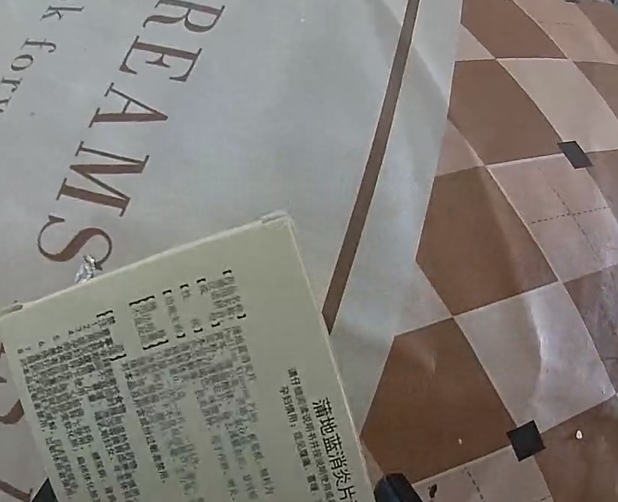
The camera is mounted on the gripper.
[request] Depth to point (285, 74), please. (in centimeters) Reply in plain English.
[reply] It's 24 cm away.
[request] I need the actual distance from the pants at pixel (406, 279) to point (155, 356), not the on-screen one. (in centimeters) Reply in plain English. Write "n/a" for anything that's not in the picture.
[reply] n/a
